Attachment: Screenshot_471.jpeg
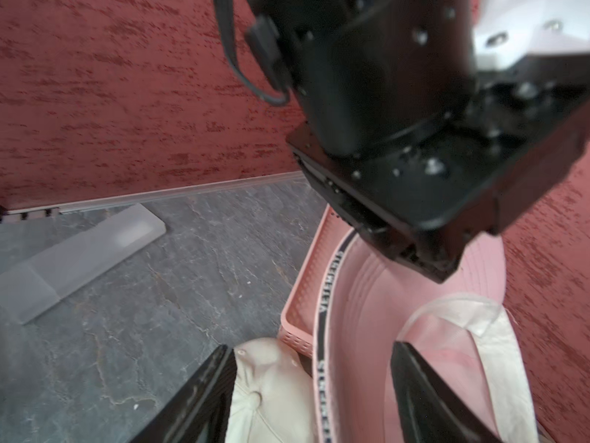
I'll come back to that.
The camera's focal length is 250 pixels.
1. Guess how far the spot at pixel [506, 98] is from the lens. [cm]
6.6 centimeters.
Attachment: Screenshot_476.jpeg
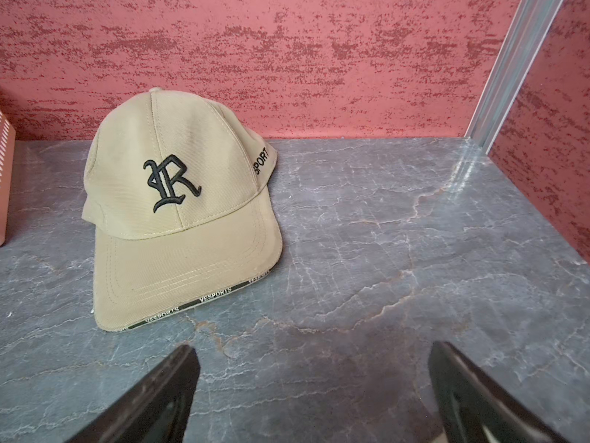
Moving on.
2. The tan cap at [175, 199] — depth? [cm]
22.6 centimeters.
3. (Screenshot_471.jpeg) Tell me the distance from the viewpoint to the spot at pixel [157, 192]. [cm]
57.7 centimeters.
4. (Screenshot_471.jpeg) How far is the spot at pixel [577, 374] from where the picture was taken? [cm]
39.0 centimeters.
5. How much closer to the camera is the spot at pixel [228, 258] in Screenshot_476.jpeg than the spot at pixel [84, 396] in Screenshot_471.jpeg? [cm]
10.8 centimeters.
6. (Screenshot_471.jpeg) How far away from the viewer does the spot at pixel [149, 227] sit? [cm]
46.9 centimeters.
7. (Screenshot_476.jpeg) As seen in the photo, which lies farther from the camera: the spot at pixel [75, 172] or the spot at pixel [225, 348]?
The spot at pixel [75, 172].
